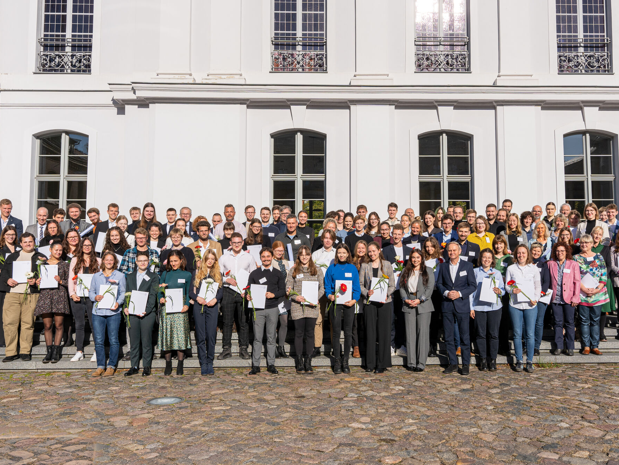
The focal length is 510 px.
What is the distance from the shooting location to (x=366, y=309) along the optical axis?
23.6 feet

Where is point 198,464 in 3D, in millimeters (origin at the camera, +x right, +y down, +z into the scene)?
(-852, 1777, 3943)

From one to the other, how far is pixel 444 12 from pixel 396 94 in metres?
2.74

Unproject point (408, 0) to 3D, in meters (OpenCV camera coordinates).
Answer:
(2.44, -5.70, 12.49)

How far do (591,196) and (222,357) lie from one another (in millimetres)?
10105

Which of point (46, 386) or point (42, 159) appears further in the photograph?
point (42, 159)

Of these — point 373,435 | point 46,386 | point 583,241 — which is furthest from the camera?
point 583,241

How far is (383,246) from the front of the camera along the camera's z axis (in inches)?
327

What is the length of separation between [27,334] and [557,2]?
1382 centimetres

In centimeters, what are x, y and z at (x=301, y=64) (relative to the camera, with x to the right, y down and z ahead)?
(-20, -413, 1251)

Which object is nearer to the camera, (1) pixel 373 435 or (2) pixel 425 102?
(1) pixel 373 435

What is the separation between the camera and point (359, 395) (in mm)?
5841

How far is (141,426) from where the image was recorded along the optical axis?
4.83m

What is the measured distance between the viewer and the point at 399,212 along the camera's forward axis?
12.1 m

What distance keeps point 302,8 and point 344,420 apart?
35.2 feet

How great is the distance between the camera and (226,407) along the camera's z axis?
5404 mm

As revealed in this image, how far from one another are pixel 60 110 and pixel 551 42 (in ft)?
40.3

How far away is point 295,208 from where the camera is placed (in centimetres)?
1251

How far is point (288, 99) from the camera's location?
12082 millimetres

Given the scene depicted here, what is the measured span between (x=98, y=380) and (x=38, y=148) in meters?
8.35

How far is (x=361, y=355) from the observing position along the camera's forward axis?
747 centimetres

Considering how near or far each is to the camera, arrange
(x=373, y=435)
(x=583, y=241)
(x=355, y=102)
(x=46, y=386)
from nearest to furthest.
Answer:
(x=373, y=435) → (x=46, y=386) → (x=583, y=241) → (x=355, y=102)
